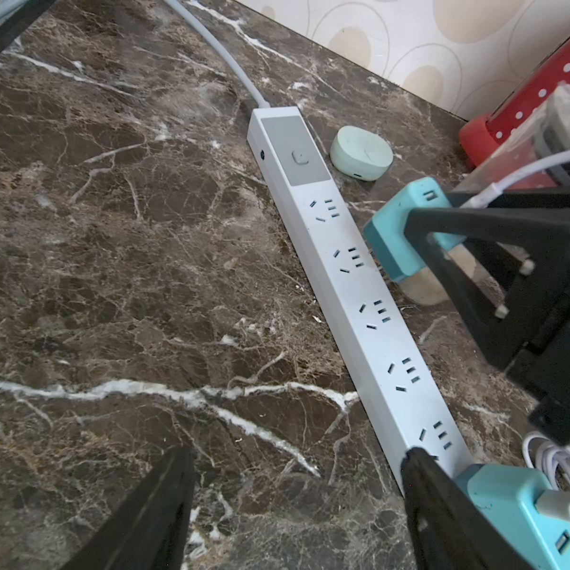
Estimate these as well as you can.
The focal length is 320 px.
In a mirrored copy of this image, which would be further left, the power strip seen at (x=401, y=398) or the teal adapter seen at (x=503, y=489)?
the teal adapter
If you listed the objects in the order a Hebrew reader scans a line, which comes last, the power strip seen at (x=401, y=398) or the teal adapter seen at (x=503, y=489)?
the power strip
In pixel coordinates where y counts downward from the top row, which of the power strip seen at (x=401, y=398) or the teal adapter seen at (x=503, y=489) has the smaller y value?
the power strip
